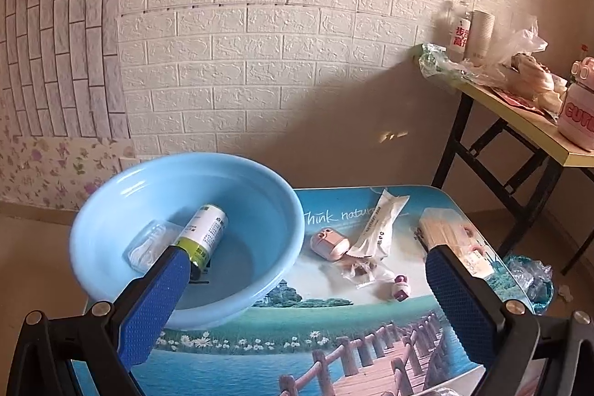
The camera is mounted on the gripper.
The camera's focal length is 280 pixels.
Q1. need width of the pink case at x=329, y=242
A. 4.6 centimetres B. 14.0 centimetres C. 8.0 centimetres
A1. A

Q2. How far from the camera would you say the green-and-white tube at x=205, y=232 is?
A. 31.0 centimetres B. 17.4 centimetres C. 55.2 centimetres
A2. A

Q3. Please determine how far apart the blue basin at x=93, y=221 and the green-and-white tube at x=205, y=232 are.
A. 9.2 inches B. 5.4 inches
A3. B

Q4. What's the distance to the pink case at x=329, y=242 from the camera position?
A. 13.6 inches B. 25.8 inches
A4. A

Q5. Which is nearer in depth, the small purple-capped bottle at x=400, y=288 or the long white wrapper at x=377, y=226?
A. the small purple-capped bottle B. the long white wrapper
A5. A

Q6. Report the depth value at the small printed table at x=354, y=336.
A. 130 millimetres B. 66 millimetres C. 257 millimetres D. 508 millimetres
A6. C

